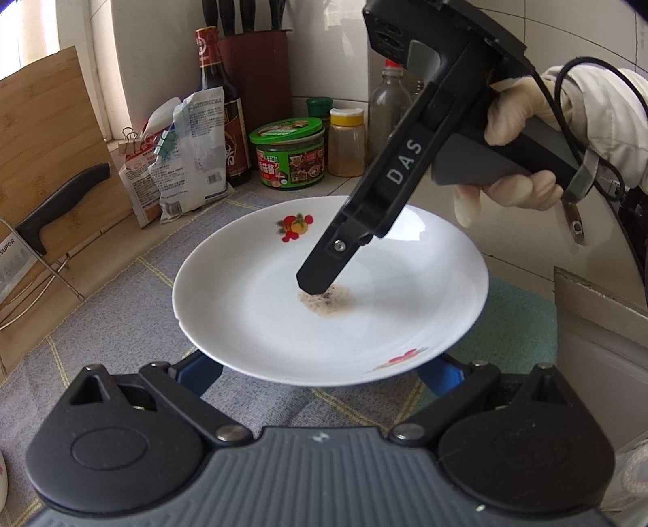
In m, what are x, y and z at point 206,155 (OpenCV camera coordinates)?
(-0.148, -0.151, 0.352)

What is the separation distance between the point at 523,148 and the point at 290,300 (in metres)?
0.166

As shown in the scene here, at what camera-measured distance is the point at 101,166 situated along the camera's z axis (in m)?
0.251

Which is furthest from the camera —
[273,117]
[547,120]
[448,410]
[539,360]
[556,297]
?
[273,117]

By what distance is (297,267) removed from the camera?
0.194m

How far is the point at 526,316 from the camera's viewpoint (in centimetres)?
22.1

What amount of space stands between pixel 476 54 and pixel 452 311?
0.409 feet

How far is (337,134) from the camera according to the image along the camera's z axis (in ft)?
1.301

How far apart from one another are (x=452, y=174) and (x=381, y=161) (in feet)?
0.271

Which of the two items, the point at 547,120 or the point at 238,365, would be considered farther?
the point at 547,120

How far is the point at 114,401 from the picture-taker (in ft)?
0.212

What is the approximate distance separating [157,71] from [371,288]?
44.9 cm

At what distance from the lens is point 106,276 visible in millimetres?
291

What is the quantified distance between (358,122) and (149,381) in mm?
403

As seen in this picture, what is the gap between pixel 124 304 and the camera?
25.6cm

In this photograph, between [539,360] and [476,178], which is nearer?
[476,178]

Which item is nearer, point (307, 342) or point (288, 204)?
point (307, 342)

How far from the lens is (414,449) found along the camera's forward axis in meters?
0.054

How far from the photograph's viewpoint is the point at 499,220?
339mm

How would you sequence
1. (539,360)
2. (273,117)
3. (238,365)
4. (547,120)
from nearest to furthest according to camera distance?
(238,365) → (547,120) → (539,360) → (273,117)

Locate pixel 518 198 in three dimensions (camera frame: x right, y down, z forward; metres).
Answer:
(0.123, -0.046, 0.155)

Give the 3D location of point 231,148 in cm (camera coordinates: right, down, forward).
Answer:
(-12.6, -17.5, 38.9)

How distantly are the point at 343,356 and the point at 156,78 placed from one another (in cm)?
46.9
